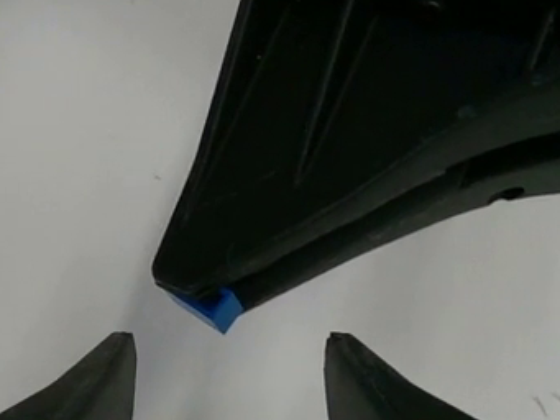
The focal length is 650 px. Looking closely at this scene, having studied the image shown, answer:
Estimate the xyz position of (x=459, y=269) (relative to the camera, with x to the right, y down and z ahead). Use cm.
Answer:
(11.2, 3.8, 41.3)

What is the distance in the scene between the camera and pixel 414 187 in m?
0.149

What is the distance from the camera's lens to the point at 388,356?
362 millimetres

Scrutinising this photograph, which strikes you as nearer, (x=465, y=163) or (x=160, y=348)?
(x=465, y=163)

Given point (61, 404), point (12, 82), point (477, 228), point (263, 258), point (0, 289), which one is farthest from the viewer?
point (477, 228)

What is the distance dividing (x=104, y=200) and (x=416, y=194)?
24.9 centimetres

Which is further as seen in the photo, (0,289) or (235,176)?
(0,289)

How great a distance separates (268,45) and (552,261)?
1.155ft

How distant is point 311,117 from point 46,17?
34.4 cm

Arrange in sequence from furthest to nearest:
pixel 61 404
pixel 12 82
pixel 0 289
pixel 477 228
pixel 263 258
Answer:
pixel 477 228 → pixel 12 82 → pixel 0 289 → pixel 263 258 → pixel 61 404

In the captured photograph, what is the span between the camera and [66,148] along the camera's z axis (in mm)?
373

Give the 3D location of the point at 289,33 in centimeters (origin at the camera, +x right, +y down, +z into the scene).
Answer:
(0.2, -4.0, 15.1)

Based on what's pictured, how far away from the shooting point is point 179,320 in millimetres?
335

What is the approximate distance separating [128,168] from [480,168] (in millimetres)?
266

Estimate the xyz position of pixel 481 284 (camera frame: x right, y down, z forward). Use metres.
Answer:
(0.127, 0.047, 0.412)

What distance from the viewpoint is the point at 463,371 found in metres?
0.372

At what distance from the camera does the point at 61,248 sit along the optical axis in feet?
1.108

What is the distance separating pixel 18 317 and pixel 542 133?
261mm

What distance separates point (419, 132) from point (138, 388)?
0.225 metres

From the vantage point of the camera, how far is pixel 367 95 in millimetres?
141

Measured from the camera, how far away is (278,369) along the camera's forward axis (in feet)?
1.106

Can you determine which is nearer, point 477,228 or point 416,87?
point 416,87

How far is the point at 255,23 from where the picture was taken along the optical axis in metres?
0.147
